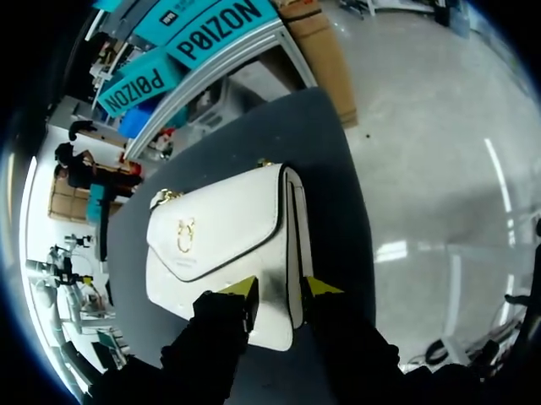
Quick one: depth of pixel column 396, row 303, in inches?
I'd say 27.0 inches.
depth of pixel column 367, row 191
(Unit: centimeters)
It's about 86.0 centimeters away.
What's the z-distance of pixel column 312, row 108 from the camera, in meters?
That's 0.171 meters.
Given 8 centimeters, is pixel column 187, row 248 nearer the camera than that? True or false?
False
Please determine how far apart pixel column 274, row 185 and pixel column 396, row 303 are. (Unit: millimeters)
Close to 964 millimeters.
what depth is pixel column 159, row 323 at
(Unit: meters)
Around 0.260 meters.
